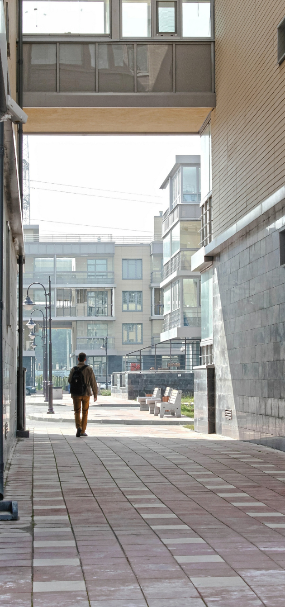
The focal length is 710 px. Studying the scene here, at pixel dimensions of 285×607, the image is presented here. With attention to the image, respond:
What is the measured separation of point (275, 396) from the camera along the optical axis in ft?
37.0

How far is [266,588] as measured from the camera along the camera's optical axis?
13.2 feet

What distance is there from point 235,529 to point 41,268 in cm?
6261

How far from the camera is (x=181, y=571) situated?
4378mm

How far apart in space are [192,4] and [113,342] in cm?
5148

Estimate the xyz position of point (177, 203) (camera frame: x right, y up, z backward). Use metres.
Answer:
(2.01, 5.78, -41.43)

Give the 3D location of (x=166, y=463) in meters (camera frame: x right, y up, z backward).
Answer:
(0.32, -2.18, -9.71)

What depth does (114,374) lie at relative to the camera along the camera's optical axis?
45.1 m

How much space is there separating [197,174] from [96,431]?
86.8 ft

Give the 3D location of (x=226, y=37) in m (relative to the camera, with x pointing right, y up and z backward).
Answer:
(1.78, 5.65, -15.18)

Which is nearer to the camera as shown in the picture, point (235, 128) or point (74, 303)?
point (235, 128)

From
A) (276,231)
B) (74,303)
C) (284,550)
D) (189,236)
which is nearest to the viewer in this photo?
(284,550)

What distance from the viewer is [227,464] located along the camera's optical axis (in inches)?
378

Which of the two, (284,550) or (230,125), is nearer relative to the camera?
(284,550)

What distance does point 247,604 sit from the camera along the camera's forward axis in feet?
12.3

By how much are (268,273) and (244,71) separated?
4.35 meters

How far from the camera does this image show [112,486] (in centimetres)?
776

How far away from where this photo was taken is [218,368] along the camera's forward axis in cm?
1587

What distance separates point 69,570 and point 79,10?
14.8 m

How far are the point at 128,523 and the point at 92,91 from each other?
40.0 ft

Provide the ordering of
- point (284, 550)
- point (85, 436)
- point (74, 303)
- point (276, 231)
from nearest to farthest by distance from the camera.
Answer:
point (284, 550) < point (276, 231) < point (85, 436) < point (74, 303)

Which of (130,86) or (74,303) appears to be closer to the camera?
(130,86)

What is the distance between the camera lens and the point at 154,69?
16197 millimetres
